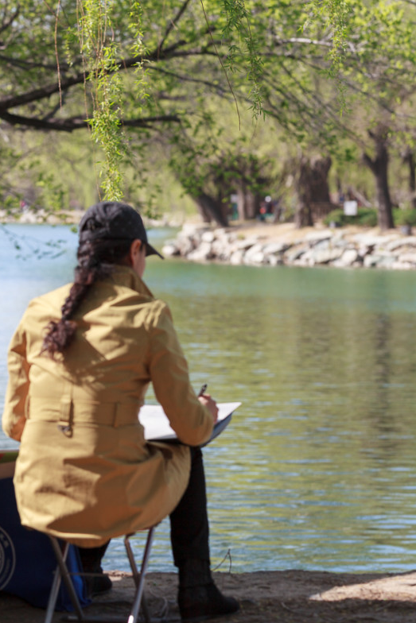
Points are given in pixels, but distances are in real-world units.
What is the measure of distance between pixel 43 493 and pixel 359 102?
9.03 metres

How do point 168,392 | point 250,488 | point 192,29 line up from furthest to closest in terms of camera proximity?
1. point 192,29
2. point 250,488
3. point 168,392

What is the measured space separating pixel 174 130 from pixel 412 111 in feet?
85.3

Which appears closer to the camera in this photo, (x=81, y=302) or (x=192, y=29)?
(x=81, y=302)

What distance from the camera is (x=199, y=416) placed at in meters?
3.48

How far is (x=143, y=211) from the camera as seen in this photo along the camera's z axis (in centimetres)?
1337

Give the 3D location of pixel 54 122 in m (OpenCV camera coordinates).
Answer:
(-1.66, -2.04, 11.33)

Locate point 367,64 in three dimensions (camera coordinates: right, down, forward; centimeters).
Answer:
(166, -256, 1091)

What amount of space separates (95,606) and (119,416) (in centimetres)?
118

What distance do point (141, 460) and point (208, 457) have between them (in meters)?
6.11

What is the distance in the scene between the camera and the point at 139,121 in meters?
11.1

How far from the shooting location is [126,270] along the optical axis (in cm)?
347

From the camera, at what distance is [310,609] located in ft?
14.2

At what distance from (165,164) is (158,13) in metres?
3.45

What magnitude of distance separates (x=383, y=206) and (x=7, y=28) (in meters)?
31.7

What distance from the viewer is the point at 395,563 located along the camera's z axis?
6.37 metres

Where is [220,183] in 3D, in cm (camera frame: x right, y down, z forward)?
(20, -197, 1613)

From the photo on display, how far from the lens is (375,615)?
4.25 meters

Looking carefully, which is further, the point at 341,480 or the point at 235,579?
the point at 341,480

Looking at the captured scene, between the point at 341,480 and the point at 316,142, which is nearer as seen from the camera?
the point at 341,480

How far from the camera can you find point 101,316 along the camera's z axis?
3.37 metres

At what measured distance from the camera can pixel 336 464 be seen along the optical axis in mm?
9159

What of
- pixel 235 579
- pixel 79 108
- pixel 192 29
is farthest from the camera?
pixel 79 108
